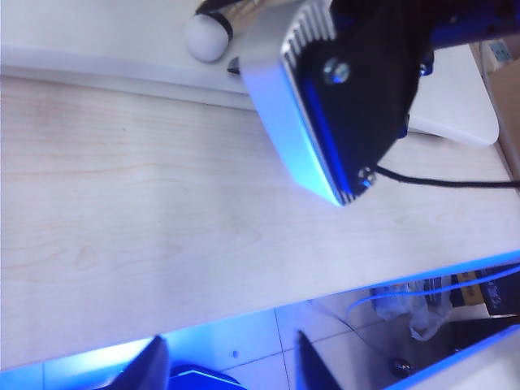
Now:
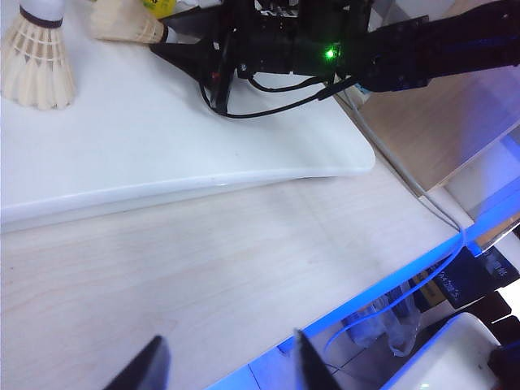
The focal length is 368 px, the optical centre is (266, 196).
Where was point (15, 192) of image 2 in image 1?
[149, 47]
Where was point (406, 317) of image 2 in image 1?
[436, 306]
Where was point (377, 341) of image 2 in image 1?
[398, 318]
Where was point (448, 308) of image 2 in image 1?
[481, 311]
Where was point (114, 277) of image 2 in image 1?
[212, 171]
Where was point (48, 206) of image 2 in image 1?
[176, 74]
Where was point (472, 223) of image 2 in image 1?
out of view
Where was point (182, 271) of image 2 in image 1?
[273, 187]
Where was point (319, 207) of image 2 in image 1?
[418, 168]
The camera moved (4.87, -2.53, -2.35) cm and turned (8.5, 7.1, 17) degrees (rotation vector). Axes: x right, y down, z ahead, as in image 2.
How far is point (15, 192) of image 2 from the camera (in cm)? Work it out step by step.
Same point in image 1: (149, 47)
Lens distortion: small
Corrected for the turn = (149, 47) rotated by (-8.5, -7.1, -17) degrees = (71, 148)
Shift in x = 71 - 15 = 56 px
Pixels from centre = 71 - 266 = -195 px
Depth = (focal length * move right - pixels from centre * move ahead) / shift = (368 * 4.87 - (-195) * (-2.35)) / 56 = (1792.16 - 458.25) / 56 = 1333.91 / 56 = 23.8 cm
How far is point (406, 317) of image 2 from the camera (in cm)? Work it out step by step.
Same point in image 1: (436, 306)
Lens distortion: small
Corrected for the turn = (436, 306) rotated by (-8.5, -7.1, -17) degrees = (422, 311)
Shift in x = 422 - 406 = 16 px
Pixels from centre = 422 - 266 = 156 px
Depth = (focal length * move right - pixels from centre * move ahead) / shift = (368 * 4.87 - 156 * (-2.35)) / 16 = (1792.16 - (-366.6)) / 16 = 2158.76 / 16 = 134.9 cm
